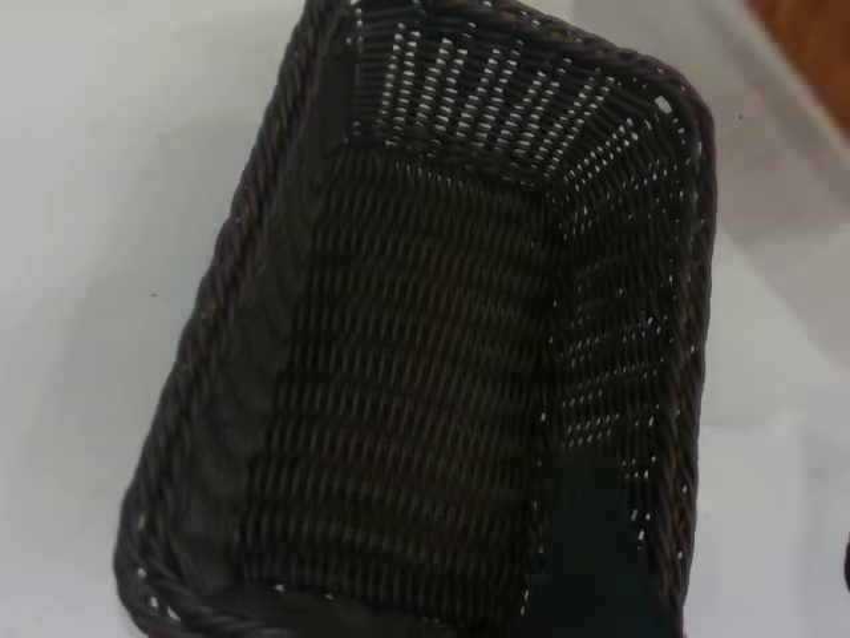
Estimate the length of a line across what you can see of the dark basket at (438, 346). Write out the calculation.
True size ≈ 21.0 cm
Opposite edges: (193, 309), (706, 344)
Size in the image = √((706 - 193)² + (344 - 309)²) = 514 px
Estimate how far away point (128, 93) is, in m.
0.443
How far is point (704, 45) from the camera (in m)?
0.564
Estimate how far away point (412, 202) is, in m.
0.442
